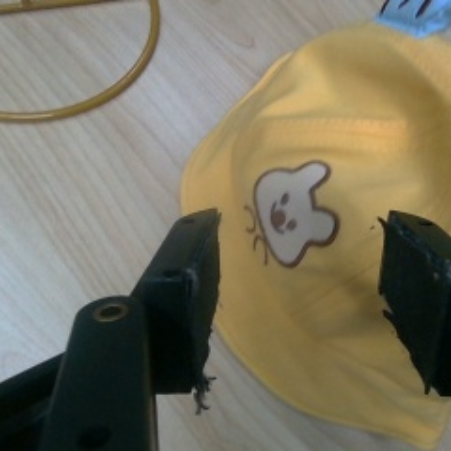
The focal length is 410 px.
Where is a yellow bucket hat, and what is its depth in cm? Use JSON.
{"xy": [388, 186], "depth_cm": 15.5}
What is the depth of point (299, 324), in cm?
19.3
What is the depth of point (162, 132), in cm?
24.9
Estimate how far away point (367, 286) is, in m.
0.152
